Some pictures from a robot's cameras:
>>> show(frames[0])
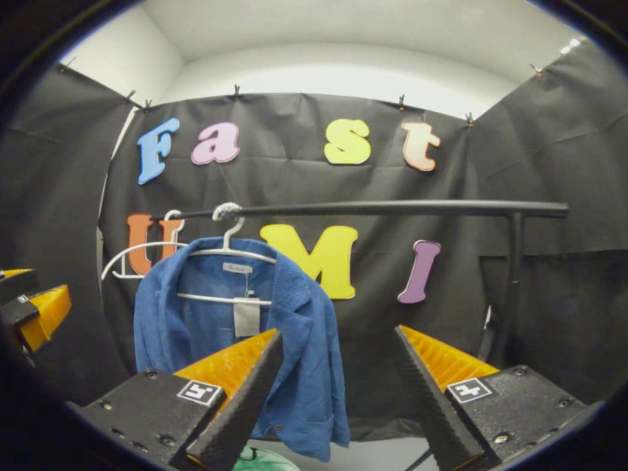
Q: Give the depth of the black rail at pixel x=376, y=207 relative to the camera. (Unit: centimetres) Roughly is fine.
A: 26
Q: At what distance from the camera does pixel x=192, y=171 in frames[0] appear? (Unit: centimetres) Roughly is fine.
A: 84
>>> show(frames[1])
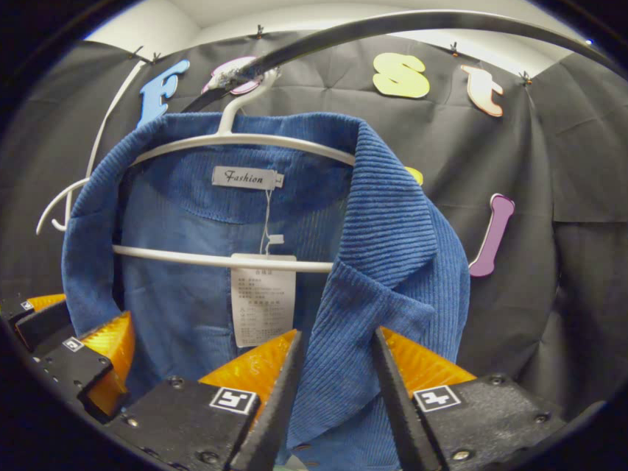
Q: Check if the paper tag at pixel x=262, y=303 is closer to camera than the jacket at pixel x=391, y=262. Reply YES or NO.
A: NO
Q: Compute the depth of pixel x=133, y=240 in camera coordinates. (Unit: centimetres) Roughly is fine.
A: 16
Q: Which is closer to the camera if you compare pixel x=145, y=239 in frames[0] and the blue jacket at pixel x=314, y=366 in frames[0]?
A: blue jacket at pixel x=314, y=366 in frames[0]
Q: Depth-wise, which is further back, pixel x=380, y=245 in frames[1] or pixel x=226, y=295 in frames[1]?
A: pixel x=226, y=295 in frames[1]
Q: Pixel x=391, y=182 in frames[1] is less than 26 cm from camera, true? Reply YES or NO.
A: YES
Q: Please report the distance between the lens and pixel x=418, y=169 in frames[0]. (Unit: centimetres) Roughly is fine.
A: 90
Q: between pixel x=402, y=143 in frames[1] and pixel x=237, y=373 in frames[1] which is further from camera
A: pixel x=402, y=143 in frames[1]
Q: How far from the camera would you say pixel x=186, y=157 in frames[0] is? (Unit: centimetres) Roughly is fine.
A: 83
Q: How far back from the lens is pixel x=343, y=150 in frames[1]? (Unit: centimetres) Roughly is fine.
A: 16
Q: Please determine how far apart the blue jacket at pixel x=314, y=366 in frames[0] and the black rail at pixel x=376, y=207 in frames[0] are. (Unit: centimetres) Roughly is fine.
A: 32
